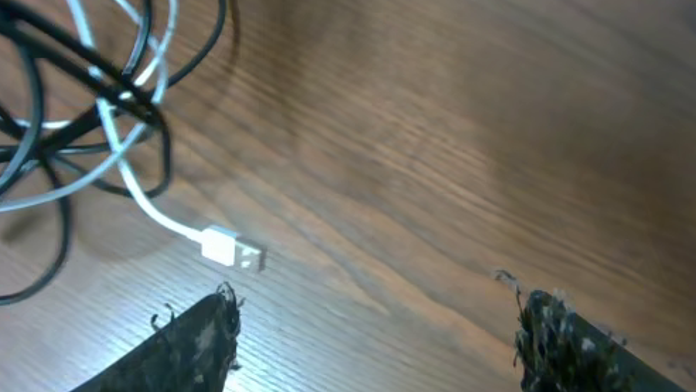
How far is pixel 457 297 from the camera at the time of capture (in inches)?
10.71

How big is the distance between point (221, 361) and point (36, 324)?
10.32 inches

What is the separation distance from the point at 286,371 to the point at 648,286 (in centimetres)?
21.9

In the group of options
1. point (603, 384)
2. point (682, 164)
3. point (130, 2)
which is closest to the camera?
point (603, 384)

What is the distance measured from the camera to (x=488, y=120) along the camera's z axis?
0.921 feet

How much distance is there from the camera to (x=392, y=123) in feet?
0.936

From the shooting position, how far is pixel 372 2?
29.4 centimetres

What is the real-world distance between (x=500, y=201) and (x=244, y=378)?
186 millimetres

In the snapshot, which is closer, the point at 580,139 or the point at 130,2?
the point at 580,139

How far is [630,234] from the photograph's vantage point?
267 millimetres

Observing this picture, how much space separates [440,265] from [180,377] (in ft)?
0.700

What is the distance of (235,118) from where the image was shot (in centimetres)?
29.4

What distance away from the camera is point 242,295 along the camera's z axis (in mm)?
283

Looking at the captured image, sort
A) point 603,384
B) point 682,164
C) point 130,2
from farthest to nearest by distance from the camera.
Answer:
point 130,2 → point 682,164 → point 603,384

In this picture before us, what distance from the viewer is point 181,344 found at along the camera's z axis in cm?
7.8

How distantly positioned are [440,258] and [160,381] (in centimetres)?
22.0

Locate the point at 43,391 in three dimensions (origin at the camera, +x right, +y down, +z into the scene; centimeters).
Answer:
(-18.3, 11.7, 28.8)

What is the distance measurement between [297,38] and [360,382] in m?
0.216

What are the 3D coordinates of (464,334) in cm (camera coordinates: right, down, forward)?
(6.9, 8.1, 27.0)

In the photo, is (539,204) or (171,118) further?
(171,118)

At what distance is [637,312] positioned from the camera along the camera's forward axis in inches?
10.34

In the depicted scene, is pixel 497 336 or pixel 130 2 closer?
pixel 497 336

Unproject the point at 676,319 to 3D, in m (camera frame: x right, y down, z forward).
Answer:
(0.192, 0.072, 0.261)
